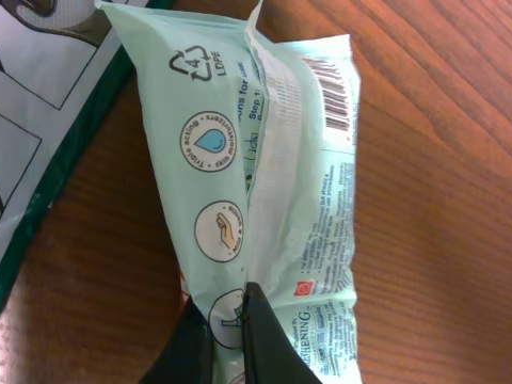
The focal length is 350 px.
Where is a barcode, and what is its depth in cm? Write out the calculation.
Pixel: (338, 107)
Endpoints: (320, 60), (346, 131)
Size in pixels = √((346 - 320)² + (131 - 60)²) = 76 px
Actual size ≈ 2.6 cm
Distance from the camera = focal length · actual size / size in pixels = 350 · 2.6 / 76 = 12.0 cm
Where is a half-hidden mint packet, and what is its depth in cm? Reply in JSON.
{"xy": [251, 99], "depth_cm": 8.6}
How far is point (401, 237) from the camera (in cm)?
14.6
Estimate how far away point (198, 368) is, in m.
0.06
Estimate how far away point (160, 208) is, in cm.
10.8
